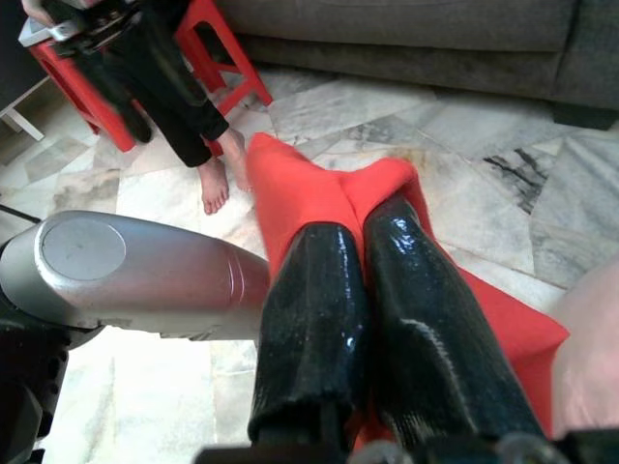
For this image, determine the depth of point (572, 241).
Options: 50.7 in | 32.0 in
32.0 in
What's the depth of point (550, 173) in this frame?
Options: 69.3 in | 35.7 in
35.7 in
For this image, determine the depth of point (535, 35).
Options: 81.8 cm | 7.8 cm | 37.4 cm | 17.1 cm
81.8 cm
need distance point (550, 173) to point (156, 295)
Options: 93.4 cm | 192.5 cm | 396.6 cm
93.4 cm
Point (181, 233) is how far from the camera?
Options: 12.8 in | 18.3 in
12.8 in
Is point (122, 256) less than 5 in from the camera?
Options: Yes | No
No
